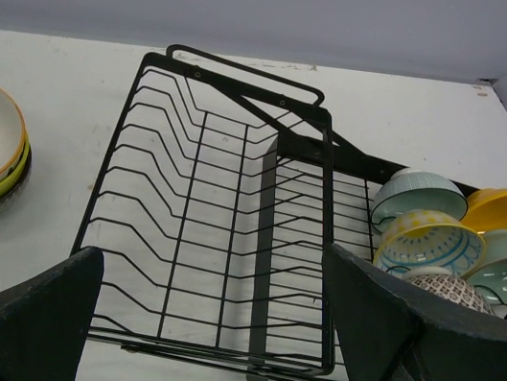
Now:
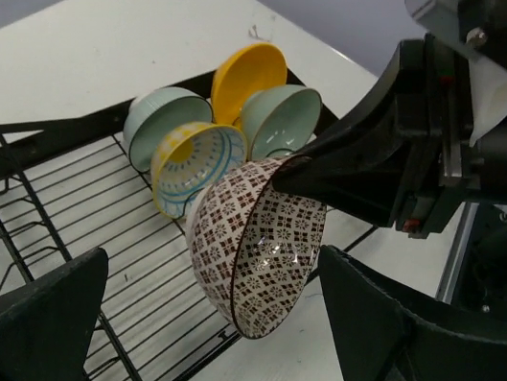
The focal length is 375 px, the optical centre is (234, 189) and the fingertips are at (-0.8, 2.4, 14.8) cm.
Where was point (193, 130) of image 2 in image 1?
[438, 221]
